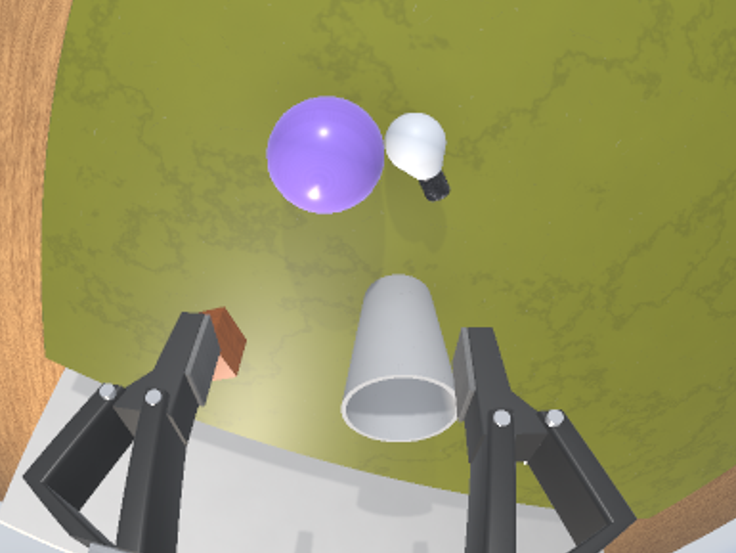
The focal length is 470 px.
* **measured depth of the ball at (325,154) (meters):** 0.23
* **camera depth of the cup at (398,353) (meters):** 0.28
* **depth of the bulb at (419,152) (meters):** 0.25
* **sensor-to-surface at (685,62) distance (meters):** 0.23
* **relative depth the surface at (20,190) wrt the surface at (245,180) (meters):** 0.74
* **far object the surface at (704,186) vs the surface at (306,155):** surface at (704,186)
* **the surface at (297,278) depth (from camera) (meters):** 0.36
